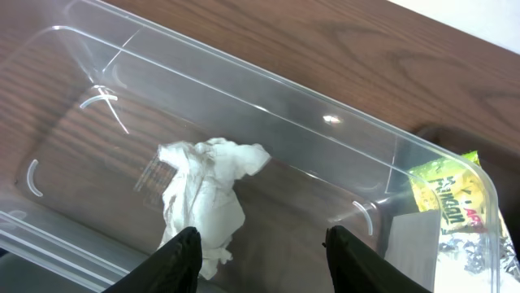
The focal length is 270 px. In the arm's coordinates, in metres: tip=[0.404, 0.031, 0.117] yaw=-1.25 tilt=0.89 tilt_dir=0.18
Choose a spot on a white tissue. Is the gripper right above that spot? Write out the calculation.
White tissue: pixel (212, 163)
Where the gripper would land: (233, 253)
Gap right in the picture ≈ -0.021 m
Gap up in the picture ≈ 0.066 m
Picture right, in the arm's axes = (cos(yaw), sin(yaw)) = (cos(-1.25), sin(-1.25)) = (0.315, -0.949)
Picture up, in the arm's axes = (-sin(yaw), cos(yaw)) = (0.949, 0.315)
Move = gap right × picture right + gap up × picture up = -0.021 × (0.315, -0.949) + 0.066 × (0.949, 0.315) = (0.056, 0.041) m
Goal = tip + move = (0.404, 0.031) + (0.056, 0.041) = (0.460, 0.072) m
Length of the move = √(0.056² + 0.041²) = 0.069 m
Lined up (within 0.02 m)? 0.069 ≥ 0.02, so no
